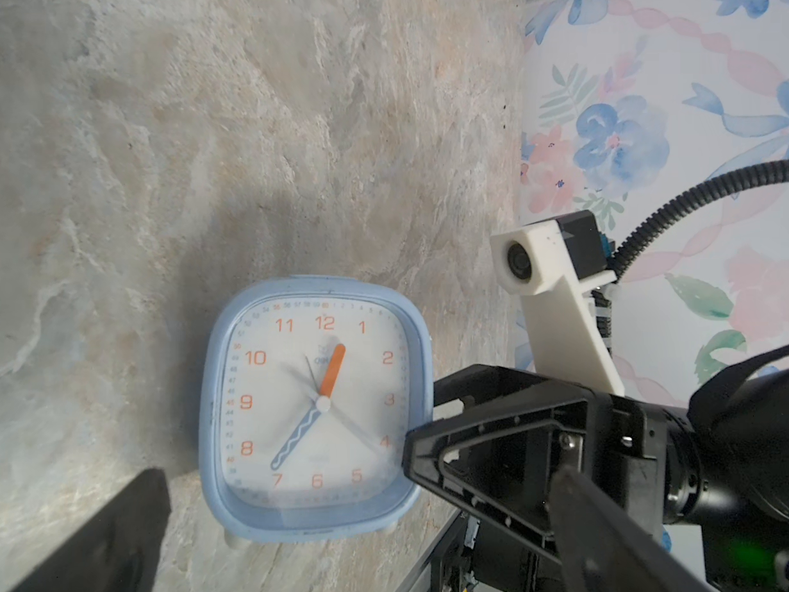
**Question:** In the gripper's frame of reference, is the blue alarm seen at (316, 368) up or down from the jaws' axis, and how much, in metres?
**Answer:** down: 0.031

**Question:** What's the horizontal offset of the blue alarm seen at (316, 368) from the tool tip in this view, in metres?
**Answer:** left: 0.018

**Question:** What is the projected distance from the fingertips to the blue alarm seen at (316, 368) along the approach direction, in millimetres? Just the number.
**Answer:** 68

